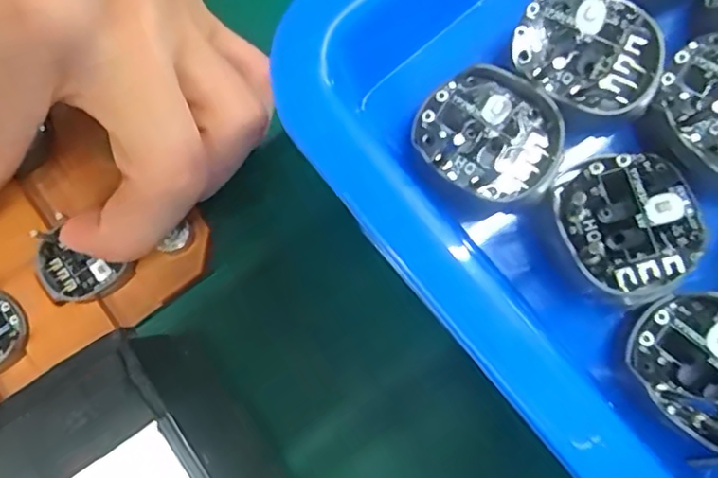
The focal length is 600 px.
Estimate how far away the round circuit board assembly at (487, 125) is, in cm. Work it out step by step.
Edge pixels: (424, 102), (555, 172)
True span ≈ 2.9 cm
Span in the image = sqrt((555 - 424)^2 + (172 - 102)^2) = 149 px
Distance = focal length * true span / span in the image = 600 * 2.9 / 149 = 11.7 cm
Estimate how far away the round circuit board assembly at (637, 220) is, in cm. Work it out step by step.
Edge pixels: (551, 231), (705, 231)
True span ≈ 2.8 cm
Span in the image = 705 - 551 = 154 px
Distance = focal length * true span / span in the image = 600 * 2.8 / 154 = 10.9 cm
